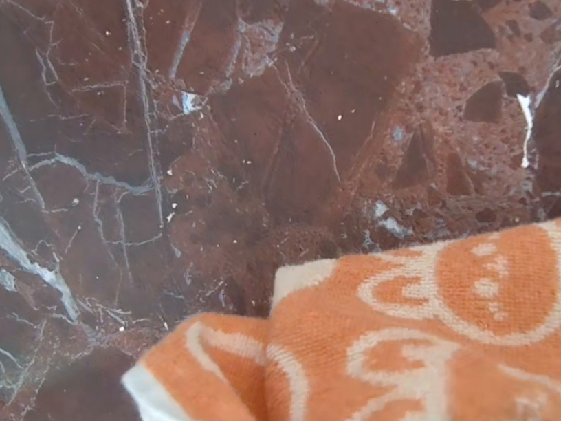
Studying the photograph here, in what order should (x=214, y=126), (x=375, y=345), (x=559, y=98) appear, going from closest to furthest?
(x=375, y=345)
(x=559, y=98)
(x=214, y=126)

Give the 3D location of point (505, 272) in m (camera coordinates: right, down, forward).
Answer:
(0.067, 0.017, 0.128)

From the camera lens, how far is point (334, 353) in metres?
0.126

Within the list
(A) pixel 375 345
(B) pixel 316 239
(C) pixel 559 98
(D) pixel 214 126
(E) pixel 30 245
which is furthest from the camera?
(E) pixel 30 245

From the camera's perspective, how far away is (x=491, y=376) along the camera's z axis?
112 mm

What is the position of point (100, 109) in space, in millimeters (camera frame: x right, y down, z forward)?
(-90, -47, 265)

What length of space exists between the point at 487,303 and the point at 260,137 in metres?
0.129

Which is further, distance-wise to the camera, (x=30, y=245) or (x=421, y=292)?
(x=30, y=245)

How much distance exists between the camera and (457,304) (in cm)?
12.7

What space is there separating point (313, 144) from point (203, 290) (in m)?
0.080

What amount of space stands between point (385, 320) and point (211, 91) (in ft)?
0.485

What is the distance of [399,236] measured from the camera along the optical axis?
0.608 feet

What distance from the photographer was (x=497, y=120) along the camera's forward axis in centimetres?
17.6

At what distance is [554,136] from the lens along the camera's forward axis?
0.543ft

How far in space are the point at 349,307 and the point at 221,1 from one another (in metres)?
0.167

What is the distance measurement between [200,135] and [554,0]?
0.529 ft

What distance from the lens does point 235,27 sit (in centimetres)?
23.6

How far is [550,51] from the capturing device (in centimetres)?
17.1

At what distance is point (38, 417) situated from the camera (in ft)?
0.826

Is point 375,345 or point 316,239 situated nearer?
point 375,345

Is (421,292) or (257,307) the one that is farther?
(257,307)

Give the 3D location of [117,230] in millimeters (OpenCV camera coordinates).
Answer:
(-78, 11, 248)

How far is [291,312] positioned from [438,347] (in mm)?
46
